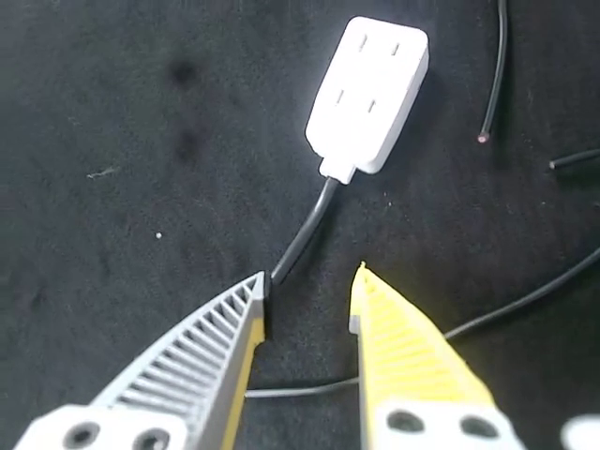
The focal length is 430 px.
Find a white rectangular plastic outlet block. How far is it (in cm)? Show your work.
Position in the image: (369, 94)
Endpoints: (331, 177), (396, 24)
Size in pixels = sqrt((396 - 331)**2 + (177 - 24)**2) = 166 px
True size ~ 5.8 cm
Depth = focal length * true size / size in pixels = 430 * 5.8 / 166 = 15.0 cm
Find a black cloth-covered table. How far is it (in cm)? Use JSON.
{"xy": [112, 187], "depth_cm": 19.8}
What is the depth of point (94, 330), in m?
0.183
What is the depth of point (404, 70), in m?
0.147
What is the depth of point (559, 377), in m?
0.131
